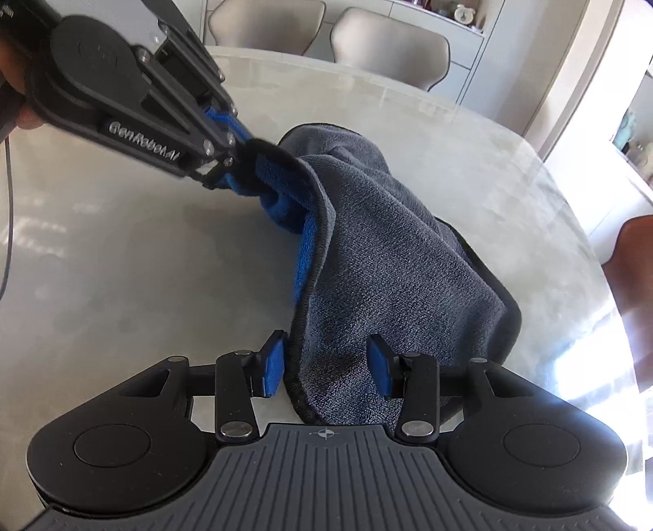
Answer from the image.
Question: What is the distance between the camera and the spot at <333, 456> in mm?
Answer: 47 millimetres

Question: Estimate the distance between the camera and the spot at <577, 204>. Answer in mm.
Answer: 1280 millimetres

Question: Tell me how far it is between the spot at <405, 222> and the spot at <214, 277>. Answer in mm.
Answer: 126 millimetres

